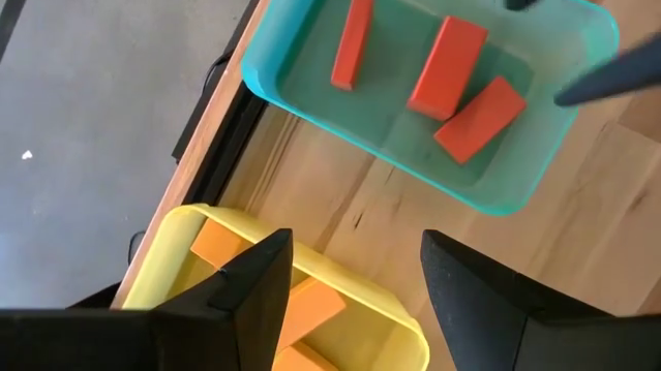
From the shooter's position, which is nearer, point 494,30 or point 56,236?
point 494,30

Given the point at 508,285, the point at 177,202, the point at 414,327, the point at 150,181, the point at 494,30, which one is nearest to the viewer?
the point at 508,285

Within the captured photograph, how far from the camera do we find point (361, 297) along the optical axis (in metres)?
0.209

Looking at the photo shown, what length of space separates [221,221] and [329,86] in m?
0.130

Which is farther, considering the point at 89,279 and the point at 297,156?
the point at 89,279

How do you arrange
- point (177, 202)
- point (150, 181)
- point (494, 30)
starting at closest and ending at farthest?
point (494, 30) < point (177, 202) < point (150, 181)

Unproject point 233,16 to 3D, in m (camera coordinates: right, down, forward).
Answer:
(-0.325, -0.568, 1.120)

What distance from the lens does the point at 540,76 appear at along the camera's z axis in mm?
242

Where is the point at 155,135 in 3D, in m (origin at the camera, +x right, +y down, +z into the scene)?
(-0.609, -0.173, 1.166)

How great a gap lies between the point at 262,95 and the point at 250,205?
0.098 meters

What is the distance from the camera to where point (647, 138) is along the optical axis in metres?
0.236

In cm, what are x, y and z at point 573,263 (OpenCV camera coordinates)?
(18.1, 5.8, 24.5)

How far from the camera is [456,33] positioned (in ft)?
0.715

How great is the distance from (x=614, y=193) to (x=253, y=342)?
0.928 ft

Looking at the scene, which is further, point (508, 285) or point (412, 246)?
point (412, 246)

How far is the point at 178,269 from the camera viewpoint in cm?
26.3

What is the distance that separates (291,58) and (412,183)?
0.437ft

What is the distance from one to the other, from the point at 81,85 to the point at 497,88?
1.428m

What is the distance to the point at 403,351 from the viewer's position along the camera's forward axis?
23.7 cm

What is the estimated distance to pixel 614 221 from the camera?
24.1 cm

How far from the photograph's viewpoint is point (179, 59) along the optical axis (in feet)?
3.766

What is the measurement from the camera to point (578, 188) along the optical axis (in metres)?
0.243

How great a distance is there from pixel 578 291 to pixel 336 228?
0.187m
